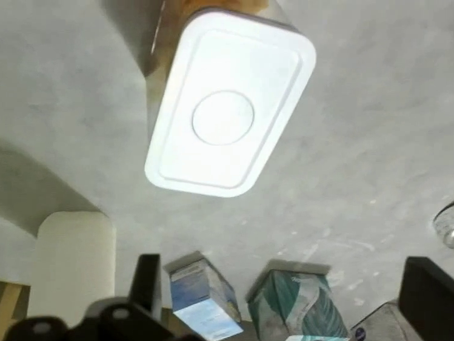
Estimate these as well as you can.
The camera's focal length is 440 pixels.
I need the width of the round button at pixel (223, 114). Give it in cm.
5 cm
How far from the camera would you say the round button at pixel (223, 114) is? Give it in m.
0.36 m
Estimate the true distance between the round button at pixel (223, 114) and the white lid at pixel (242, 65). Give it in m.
0.04 m
